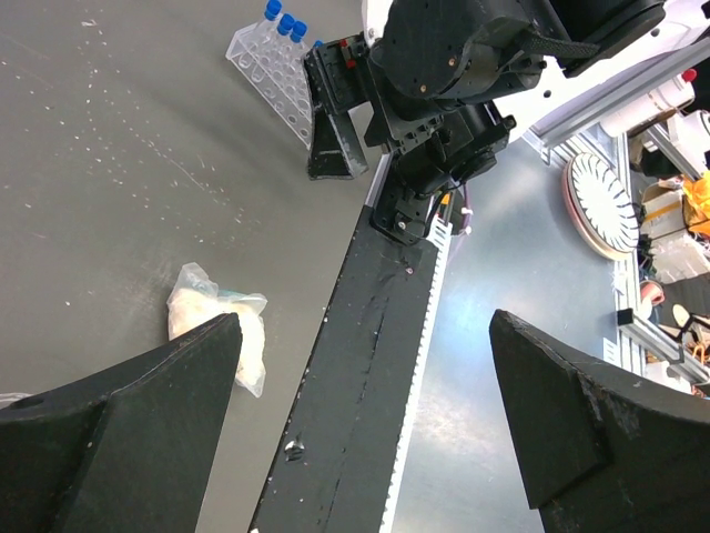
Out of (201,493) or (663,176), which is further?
(663,176)

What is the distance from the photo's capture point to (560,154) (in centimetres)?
82.5

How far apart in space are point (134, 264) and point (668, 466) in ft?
1.186

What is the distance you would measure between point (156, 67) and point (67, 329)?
258 mm

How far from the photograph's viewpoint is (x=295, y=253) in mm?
431

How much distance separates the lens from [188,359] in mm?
107

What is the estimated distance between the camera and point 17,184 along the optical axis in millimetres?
315

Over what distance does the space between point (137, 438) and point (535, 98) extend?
44.0 centimetres

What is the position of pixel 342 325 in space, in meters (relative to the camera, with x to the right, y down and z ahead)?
(-0.018, 0.058, 0.432)

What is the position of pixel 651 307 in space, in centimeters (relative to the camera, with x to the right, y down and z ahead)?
(180.1, 24.6, 265.5)

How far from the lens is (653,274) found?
2.897 metres

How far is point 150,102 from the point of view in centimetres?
39.4

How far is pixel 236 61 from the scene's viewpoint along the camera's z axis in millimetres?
466

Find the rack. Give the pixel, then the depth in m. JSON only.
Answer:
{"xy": [279, 78], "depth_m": 0.492}

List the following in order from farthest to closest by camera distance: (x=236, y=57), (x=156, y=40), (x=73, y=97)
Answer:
(x=236, y=57) → (x=156, y=40) → (x=73, y=97)

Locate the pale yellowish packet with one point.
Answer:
[210,313]

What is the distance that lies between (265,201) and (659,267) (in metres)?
3.258

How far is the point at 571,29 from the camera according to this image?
0.251 metres

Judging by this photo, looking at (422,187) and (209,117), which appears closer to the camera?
(209,117)
